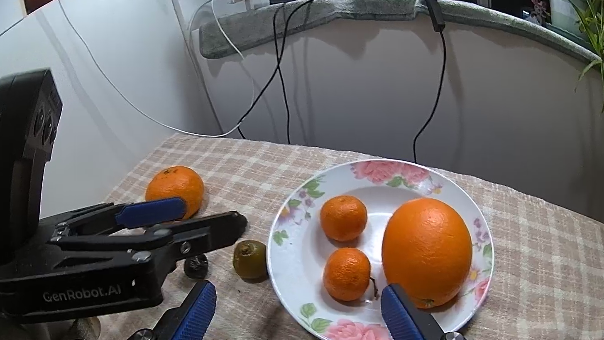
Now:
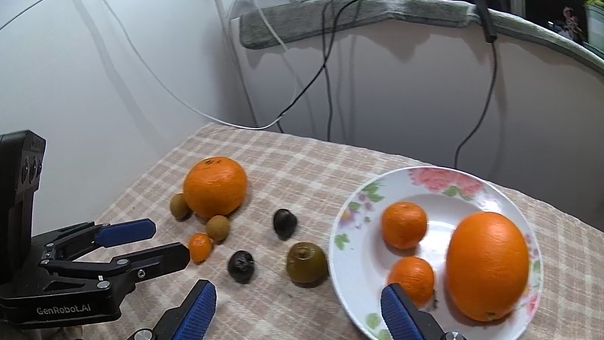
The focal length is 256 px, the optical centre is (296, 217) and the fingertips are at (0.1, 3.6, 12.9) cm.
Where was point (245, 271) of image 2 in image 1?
[198, 270]
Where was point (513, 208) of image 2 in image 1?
[460, 193]
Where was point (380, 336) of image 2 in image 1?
[314, 325]
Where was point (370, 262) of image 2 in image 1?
[311, 255]
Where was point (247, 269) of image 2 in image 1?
[200, 268]
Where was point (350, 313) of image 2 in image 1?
[284, 303]
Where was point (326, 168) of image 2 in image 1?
[277, 169]
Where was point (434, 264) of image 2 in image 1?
[371, 254]
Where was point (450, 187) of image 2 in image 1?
[394, 178]
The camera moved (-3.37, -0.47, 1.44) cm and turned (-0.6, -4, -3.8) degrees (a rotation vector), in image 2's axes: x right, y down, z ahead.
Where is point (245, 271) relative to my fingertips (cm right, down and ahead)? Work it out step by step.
Match in image 1: (198, 270)
Lens distortion: too large to triangulate
Estimated depth ≈ 20.8 cm
Right of the camera ≈ -4.3 cm
Down from the camera ≈ 4.5 cm
Offset = (right, down, depth) - fingertips = (-4.3, 4.5, 20.8) - (0.1, 3.6, 12.9) = (-4.4, 0.9, 7.9) cm
Would the fingertips close on that exact spot? no
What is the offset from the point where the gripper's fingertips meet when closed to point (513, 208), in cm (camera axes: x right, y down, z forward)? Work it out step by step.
Match in image 1: (460, 193)
Lens distortion: too large to triangulate
Estimated depth ≈ 16.7 cm
Right of the camera ≈ 19.3 cm
Down from the camera ≈ -0.8 cm
Offset = (right, down, depth) - fingertips = (19.3, -0.8, 16.7) - (0.1, 3.6, 12.9) = (19.2, -4.4, 3.8) cm
Would the fingertips close on that exact spot? no
